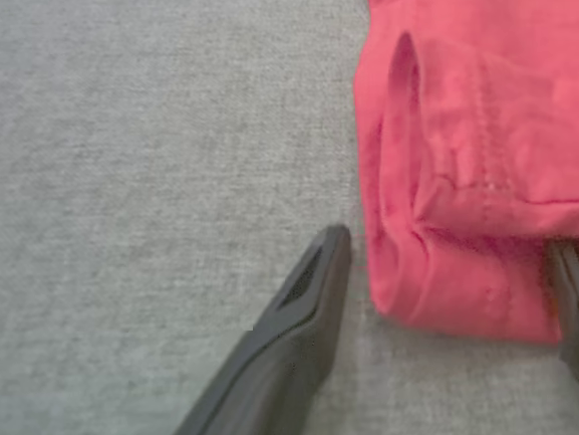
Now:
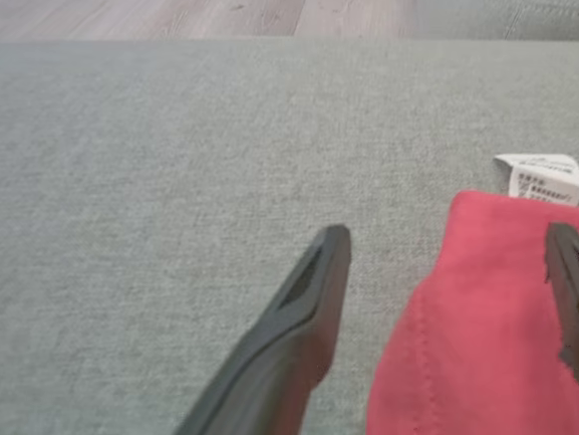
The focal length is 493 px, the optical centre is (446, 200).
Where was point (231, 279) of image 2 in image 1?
[152, 6]
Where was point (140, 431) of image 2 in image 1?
[70, 76]
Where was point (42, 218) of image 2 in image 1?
out of view
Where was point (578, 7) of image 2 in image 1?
out of view
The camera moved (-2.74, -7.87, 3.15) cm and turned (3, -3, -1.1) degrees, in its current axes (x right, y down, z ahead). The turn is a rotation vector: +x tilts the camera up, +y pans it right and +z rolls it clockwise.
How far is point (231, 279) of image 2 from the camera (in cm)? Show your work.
Same point in image 1: (152, 6)
Lens distortion: too large to triangulate
Estimated depth ≈ 13.5 cm
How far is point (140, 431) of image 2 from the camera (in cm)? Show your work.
Same point in image 1: (70, 76)
Lens distortion: too large to triangulate
Estimated depth ≈ 10.5 cm
